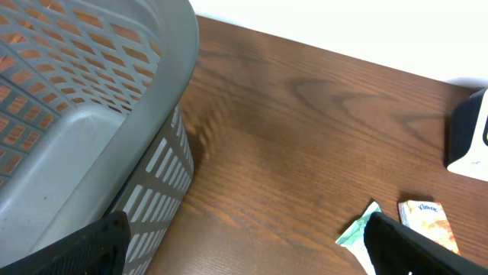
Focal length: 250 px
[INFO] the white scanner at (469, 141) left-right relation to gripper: right
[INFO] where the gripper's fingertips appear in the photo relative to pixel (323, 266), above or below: above
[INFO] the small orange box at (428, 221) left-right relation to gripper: right
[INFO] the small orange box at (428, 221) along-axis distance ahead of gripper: 17.6 cm
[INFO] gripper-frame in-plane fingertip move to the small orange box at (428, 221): right: 24.8 cm / down: 17.4 cm
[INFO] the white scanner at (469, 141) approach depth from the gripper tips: 24.7 cm
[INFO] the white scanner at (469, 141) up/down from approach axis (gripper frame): down: 8.9 cm
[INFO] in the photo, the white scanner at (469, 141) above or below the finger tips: above
